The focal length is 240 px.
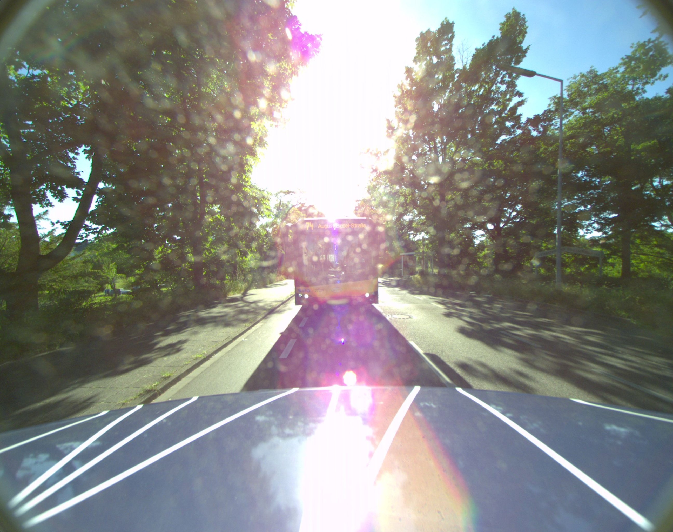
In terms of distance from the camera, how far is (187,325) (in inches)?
246

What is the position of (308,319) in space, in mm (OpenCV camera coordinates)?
(-902, 1541, 7168)

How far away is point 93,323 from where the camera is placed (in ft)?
17.2

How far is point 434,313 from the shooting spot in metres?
7.91

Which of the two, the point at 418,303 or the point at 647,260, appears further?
the point at 647,260

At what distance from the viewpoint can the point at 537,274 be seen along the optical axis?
19.5 metres

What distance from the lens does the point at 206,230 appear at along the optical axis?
42.1 feet

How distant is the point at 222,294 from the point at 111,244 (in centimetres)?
421

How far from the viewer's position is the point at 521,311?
8.05 metres

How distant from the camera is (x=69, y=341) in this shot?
462cm

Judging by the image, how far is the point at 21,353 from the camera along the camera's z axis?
3.88 metres

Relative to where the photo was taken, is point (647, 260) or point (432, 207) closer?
point (432, 207)

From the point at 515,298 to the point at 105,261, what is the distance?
41.7 metres

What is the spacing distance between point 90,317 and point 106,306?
79 centimetres

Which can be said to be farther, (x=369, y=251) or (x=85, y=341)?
(x=369, y=251)

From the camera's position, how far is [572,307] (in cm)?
712

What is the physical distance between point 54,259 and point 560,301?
575 inches

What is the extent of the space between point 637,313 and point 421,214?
24.1 metres

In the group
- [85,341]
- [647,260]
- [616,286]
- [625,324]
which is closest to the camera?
[85,341]

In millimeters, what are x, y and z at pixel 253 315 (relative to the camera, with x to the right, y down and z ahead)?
(-2685, 1502, 7557)

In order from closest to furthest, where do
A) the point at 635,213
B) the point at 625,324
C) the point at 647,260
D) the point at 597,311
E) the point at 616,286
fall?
the point at 625,324 → the point at 597,311 → the point at 635,213 → the point at 616,286 → the point at 647,260

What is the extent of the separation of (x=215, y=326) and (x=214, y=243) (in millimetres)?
9018

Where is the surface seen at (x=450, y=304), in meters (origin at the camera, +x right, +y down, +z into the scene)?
(4.72, 1.48, 9.91)
